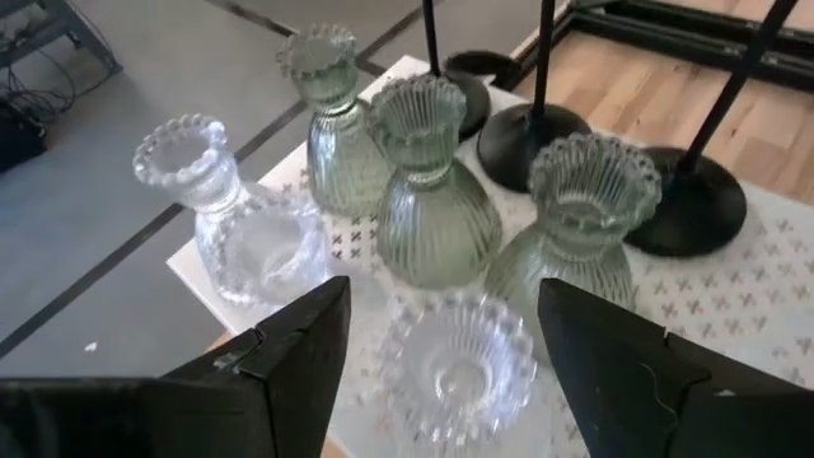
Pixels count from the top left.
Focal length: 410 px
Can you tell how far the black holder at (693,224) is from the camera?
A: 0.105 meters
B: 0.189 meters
B
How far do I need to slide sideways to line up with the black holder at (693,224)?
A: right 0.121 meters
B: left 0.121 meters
A
